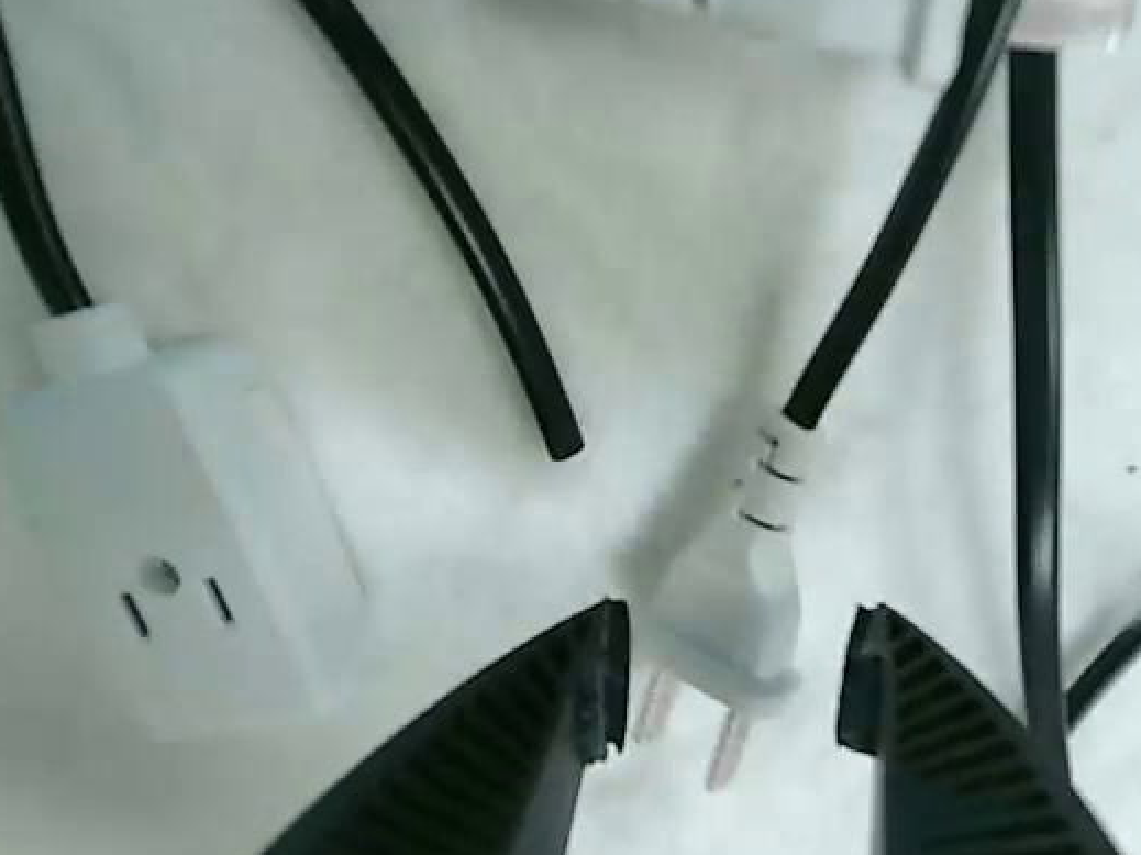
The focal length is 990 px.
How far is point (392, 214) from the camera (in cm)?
11.9
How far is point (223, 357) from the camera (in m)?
0.124
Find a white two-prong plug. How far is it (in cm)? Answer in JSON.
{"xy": [730, 629], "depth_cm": 13.7}
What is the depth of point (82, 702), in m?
0.155
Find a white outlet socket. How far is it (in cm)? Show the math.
Pixel: (181, 539)
Edge pixels: (80, 311), (286, 722)
Apparent size = sqrt((286 - 80)^2 + (722 - 311)^2) = 460 px
True size: about 5.6 cm
Depth = focal length * true size / apparent size = 990 * 5.6 / 460 = 12.1 cm
